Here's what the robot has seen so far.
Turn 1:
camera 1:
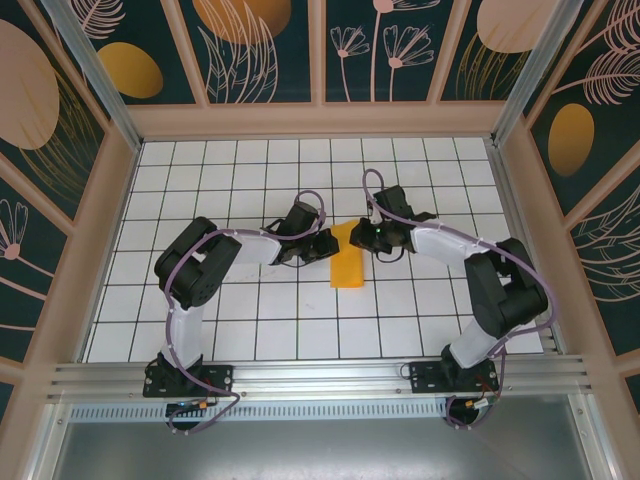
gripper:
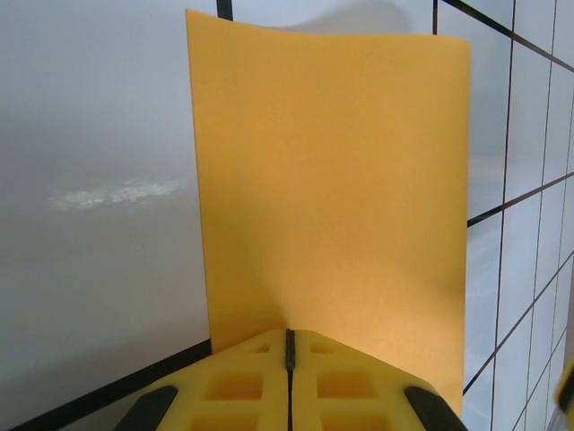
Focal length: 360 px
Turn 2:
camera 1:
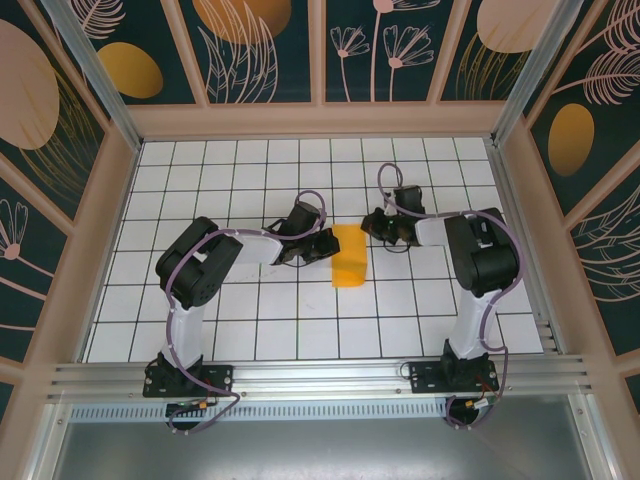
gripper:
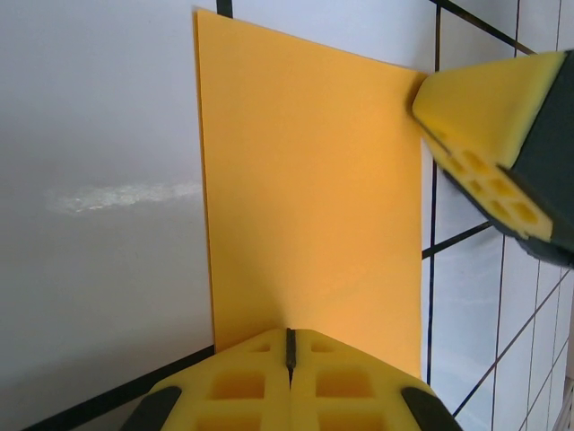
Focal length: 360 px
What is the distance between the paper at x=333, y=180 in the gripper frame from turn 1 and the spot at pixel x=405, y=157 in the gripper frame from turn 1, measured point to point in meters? 0.039 m
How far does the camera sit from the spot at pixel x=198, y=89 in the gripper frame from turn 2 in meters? 0.072 m
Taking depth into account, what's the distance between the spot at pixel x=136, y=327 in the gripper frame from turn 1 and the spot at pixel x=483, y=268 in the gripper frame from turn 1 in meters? 0.200 m
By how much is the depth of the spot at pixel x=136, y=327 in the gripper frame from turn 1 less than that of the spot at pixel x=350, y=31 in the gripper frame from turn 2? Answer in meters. 0.033 m
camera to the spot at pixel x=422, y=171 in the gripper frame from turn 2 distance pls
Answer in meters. 0.140 m
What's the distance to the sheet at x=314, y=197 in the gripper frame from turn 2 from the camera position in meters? 0.099 m
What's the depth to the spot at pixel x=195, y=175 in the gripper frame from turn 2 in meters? 0.074 m
